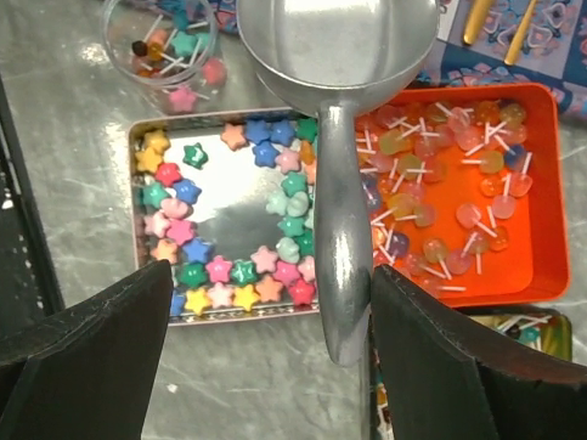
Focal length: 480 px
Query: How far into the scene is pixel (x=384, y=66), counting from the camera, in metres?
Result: 0.198
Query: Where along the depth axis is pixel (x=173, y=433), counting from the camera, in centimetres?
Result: 43.4
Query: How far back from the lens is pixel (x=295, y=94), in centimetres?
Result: 18.2
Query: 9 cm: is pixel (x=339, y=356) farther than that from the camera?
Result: yep
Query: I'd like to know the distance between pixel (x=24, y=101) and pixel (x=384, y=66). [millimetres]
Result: 374
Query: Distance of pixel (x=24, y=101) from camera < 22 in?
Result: yep
